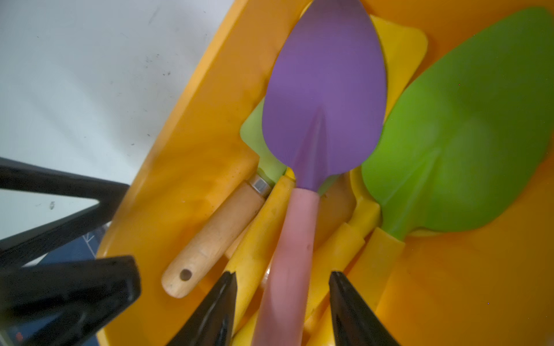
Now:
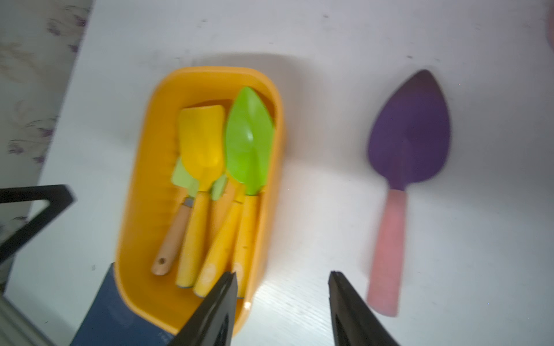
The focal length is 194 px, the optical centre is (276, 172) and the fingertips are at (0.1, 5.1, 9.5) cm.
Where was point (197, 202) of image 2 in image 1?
[275, 194]
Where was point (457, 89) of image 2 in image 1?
out of view
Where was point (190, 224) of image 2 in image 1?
[253, 228]
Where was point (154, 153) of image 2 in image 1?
[232, 68]
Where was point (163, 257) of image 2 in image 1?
[189, 267]
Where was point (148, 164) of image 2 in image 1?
[217, 86]
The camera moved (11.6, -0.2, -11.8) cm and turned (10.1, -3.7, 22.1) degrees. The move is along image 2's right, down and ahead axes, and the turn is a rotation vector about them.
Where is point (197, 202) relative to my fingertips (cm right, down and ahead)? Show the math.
Match in image 1: (275, 194)
Lens distortion: small
Corrected for the turn = (275, 194) rotated by (-10.1, 3.7, -22.1) degrees = (303, 225)
Parallax in x = 303 - 197 = 106 px
Pixels from centre = 303 - 276 = 27 px
Depth = (focal length * move right - pixels from centre * move ahead) / parallax = (194 * 11.6 - 27 * (-11.8)) / 106 = (2250.4 - (-318.6)) / 106 = 2569 / 106 = 24.2 cm
Right of the camera ~ -9.8 cm
Down from the camera ~ 3.5 cm
Offset = (right, down, depth) - fingertips = (-9.8, 3.5, 24.2) - (0.1, 5.1, 9.5) = (-9.9, -1.6, 14.7) cm
Would the fingertips close on that exact spot? no
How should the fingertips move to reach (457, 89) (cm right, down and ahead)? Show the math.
Match in image 1: out of view, so can't triangulate
Depth ~ 19.4 cm
Right of the camera ~ 18.1 cm
Down from the camera ~ -7.7 cm
Offset = (right, down, depth) - fingertips = (18.1, -7.7, 19.4) - (0.1, 5.1, 9.5) = (18.0, -12.8, 9.9) cm
Would the fingertips close on that exact spot? no
